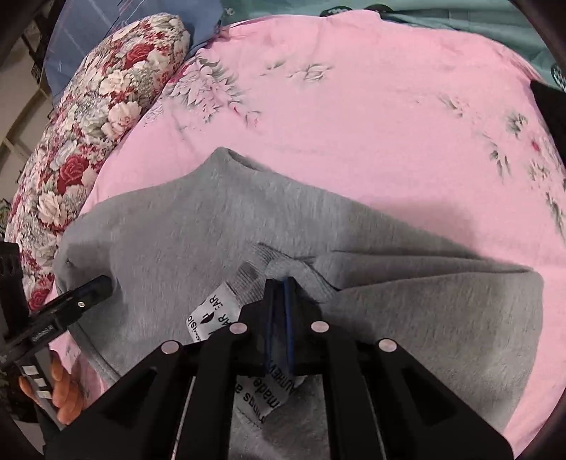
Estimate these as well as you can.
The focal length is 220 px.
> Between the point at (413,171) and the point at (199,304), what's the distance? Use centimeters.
18.5
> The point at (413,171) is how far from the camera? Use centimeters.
14.5
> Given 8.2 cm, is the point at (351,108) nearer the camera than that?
no
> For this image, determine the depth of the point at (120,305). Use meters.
0.154
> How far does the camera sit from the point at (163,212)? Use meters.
0.164
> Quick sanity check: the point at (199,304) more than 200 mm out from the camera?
no
